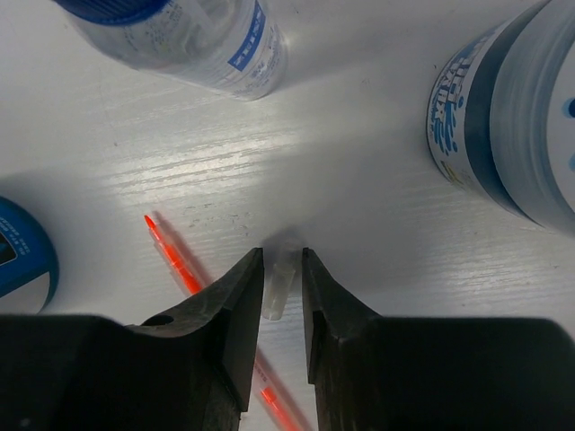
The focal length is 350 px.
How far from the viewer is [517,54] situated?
0.248 feet

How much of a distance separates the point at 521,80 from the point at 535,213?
0.102 ft

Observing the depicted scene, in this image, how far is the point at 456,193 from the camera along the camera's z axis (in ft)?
0.46

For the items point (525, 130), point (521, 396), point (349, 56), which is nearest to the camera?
point (521, 396)

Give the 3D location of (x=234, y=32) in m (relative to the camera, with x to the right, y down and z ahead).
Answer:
(-0.011, -0.034, 0.065)

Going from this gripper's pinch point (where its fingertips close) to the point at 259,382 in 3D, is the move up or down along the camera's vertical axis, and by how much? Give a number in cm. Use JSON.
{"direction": "down", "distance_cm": 6.2}

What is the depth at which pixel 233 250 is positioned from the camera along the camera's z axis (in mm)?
152

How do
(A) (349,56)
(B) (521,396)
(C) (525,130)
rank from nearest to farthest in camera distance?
1. (B) (521,396)
2. (C) (525,130)
3. (A) (349,56)

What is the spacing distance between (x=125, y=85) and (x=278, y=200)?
0.08 metres

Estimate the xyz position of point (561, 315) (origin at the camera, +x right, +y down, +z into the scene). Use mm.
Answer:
(114, 44, 149)

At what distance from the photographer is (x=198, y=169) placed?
5.71 inches

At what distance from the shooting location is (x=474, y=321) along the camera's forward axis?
3.5 centimetres

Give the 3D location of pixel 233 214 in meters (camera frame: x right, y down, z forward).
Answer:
(-0.026, 0.000, 0.149)

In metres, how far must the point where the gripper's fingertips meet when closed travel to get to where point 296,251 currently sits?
0.007

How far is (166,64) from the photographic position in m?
0.06

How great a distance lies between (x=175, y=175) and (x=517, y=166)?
12.1 cm

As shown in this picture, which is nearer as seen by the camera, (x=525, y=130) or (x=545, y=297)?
(x=525, y=130)

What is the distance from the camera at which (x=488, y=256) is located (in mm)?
145

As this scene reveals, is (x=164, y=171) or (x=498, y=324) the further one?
(x=164, y=171)

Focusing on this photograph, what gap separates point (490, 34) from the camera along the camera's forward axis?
4.08 inches

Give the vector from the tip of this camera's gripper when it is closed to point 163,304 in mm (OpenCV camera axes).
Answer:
(-55, 23, 11)

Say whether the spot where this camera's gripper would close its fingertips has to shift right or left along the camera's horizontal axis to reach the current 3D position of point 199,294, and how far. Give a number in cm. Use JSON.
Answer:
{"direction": "left", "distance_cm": 2.0}

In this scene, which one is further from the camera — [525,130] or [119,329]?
[525,130]

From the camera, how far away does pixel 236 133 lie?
14.1cm

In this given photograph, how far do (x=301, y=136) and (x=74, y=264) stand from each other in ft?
0.39

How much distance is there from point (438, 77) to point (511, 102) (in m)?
0.06

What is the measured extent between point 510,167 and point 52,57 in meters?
0.17
